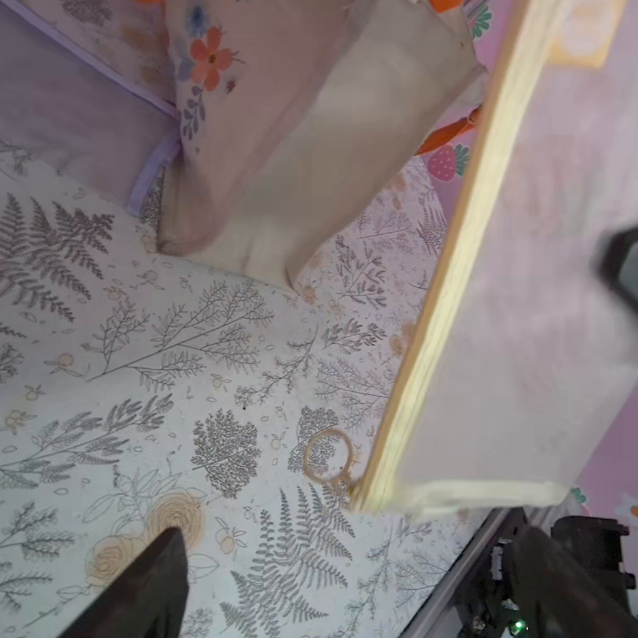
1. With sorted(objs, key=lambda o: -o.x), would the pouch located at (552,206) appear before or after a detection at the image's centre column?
Before.
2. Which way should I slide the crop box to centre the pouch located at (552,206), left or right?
Right.
